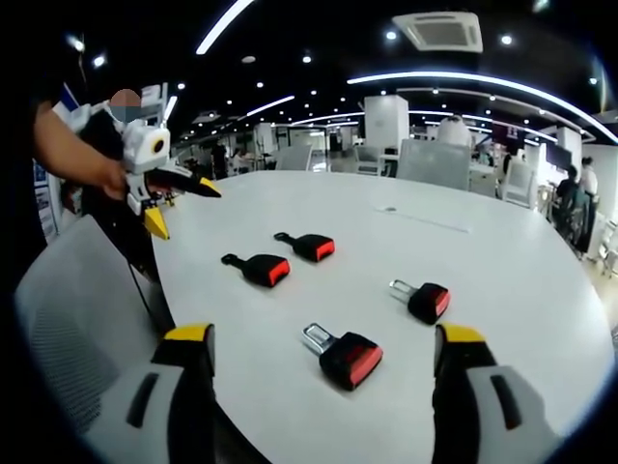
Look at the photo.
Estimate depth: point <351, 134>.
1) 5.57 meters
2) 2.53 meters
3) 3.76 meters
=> 1)
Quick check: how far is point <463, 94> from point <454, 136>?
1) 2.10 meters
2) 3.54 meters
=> 2)
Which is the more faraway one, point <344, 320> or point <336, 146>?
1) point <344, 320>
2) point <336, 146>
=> 2)
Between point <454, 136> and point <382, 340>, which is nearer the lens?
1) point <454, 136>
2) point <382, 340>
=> 2)
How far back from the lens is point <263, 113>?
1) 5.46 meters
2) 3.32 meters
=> 1)
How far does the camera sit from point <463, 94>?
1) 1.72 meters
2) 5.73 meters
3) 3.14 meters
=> 3)
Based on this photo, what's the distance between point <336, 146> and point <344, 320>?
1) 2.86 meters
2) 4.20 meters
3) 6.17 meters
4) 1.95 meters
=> 3)
